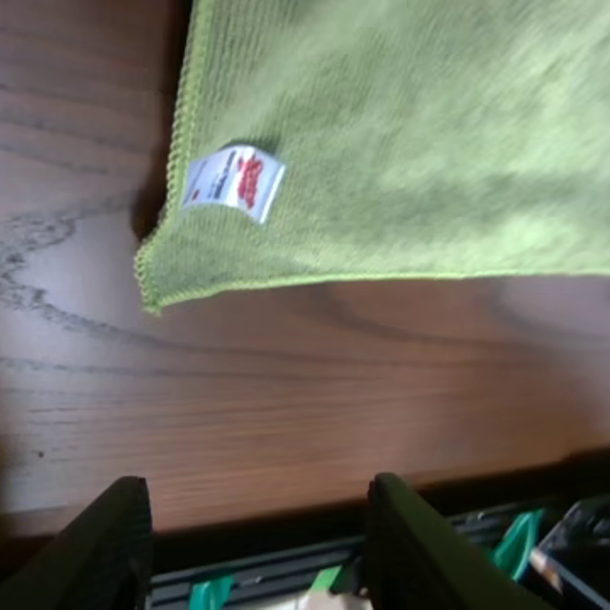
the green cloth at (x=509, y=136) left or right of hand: right
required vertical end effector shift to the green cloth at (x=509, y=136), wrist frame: up: 1.5 in
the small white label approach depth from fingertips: 3.9 in
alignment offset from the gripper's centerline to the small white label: left: 0.1 in, up: 1.3 in
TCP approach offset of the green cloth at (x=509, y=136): 5.5 in
